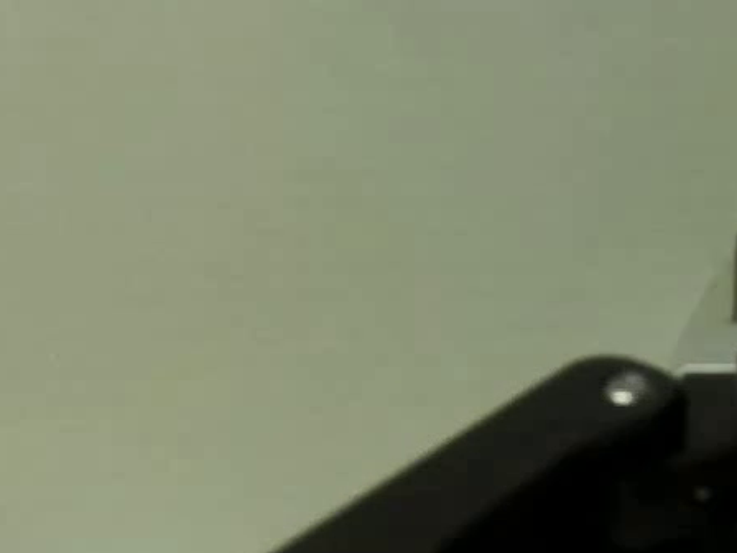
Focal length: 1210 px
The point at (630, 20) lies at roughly 46.6 in from the camera.
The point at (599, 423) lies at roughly 4.5 in from the camera.
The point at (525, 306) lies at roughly 57.5 in from the camera.
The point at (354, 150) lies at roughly 42.6 in from the camera.
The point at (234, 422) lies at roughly 49.6 in from the camera.
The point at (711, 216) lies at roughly 65.5 in from the camera.
